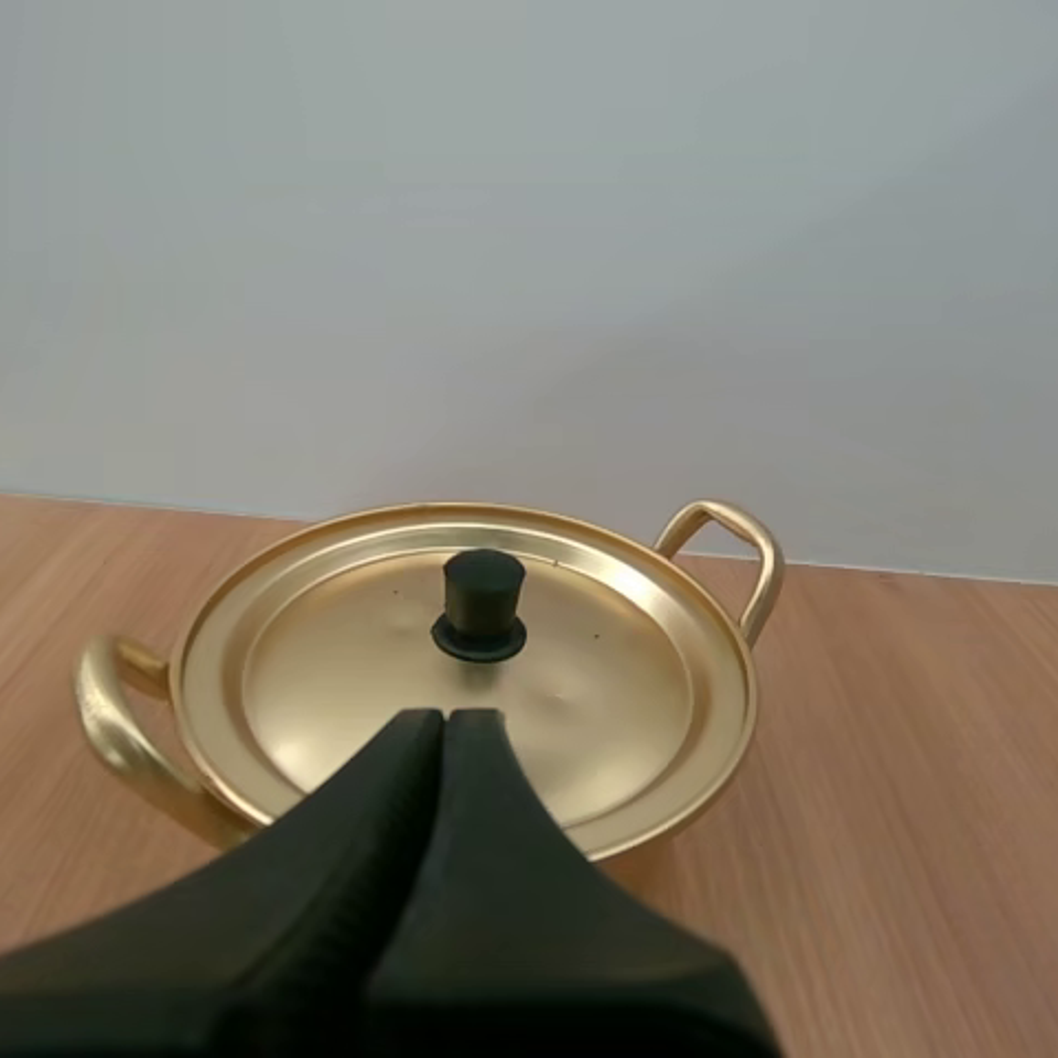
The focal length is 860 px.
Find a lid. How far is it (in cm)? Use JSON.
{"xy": [543, 618], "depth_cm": 26.5}
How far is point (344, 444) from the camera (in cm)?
42.3
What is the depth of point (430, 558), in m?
0.29
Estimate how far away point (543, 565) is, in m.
0.30
